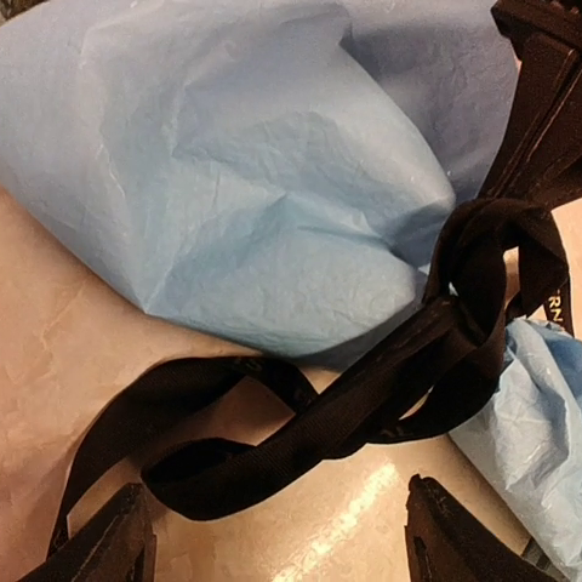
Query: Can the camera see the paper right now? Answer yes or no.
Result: yes
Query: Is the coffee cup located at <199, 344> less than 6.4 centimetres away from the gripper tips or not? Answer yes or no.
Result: I can't spot any coffee cup.
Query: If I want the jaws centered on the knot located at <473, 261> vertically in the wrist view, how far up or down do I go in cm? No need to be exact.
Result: 4 centimetres up
